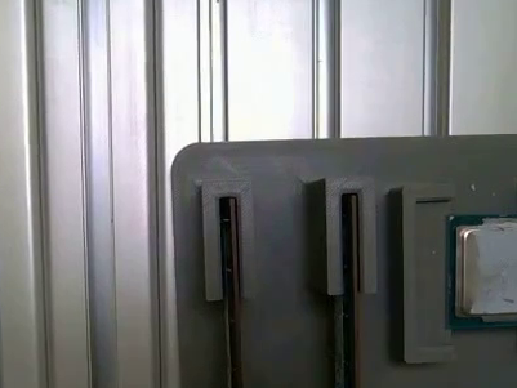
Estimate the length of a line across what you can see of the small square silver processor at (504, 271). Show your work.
Actual size ≈ 3.2 cm
Edges: (504, 219), (504, 319)
Size in pixels = 319 - 219 = 100 px
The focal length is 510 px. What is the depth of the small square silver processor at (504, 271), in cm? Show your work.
Depth = focal length · actual size / size in pixels = 510 · 3.2 / 100 = 16.3 cm
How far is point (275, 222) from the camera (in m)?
0.169
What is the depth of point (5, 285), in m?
0.174
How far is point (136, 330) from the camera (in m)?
0.177
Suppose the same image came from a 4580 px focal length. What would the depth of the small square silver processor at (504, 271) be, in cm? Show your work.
Depth = focal length · actual size / size in pixels = 4580 · 3.2 / 100 = 146.6 cm
